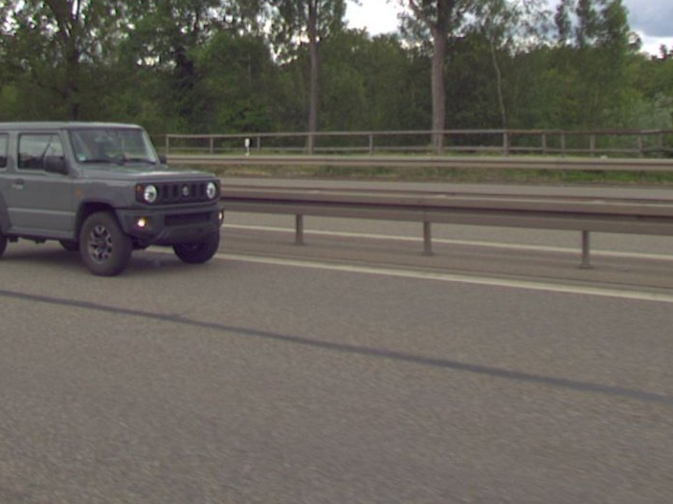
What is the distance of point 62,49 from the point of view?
1923 inches

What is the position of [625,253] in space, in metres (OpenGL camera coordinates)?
(3.35, 0.01, -11.51)

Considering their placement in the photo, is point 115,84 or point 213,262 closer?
point 213,262

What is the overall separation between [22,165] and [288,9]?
3069 cm

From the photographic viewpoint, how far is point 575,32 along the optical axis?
3896 centimetres

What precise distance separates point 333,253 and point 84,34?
39.1 metres

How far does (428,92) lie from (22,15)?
1974 cm

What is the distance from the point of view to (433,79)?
4020 centimetres

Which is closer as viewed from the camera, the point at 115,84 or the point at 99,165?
the point at 99,165

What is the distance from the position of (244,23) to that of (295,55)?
539 cm

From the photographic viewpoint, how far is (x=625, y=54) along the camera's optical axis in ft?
122

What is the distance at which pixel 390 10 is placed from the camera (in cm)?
4286

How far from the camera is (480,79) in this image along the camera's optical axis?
43.6m

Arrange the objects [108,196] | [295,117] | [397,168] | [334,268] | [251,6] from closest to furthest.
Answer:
[334,268], [108,196], [397,168], [251,6], [295,117]

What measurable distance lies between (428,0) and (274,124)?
9.91m

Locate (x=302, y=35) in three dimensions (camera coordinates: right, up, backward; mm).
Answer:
(-1738, 10842, -48369)

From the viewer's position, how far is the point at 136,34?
1633 inches

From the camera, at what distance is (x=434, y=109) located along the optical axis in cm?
3715

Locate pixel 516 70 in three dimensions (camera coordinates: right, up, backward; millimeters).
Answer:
(7171, 7099, -38251)

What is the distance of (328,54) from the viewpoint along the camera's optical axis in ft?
150

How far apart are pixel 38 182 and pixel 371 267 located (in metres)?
4.09

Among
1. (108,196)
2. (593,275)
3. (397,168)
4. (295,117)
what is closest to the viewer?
(593,275)

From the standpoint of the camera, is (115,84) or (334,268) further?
(115,84)
